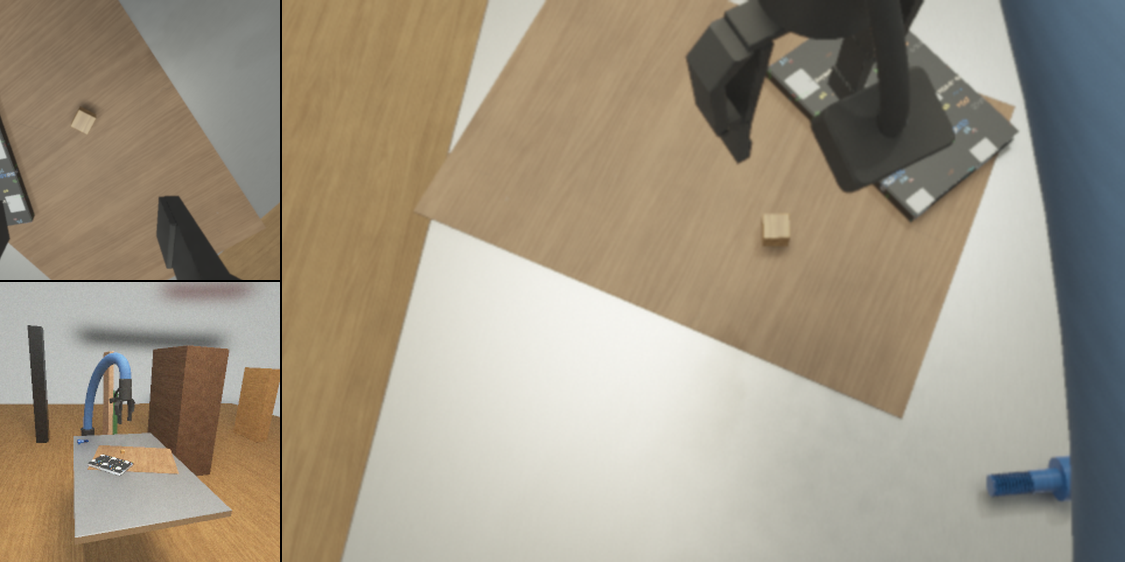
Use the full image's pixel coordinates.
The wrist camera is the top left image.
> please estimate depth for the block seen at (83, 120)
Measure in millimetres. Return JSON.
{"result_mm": 242}
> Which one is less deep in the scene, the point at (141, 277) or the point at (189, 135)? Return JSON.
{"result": "point at (189, 135)"}
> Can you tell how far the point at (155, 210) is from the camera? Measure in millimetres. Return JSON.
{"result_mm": 317}
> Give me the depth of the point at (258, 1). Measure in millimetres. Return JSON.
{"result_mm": 254}
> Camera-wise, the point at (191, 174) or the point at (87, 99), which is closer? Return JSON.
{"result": "point at (87, 99)"}
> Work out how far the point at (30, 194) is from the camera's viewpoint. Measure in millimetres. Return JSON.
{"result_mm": 278}
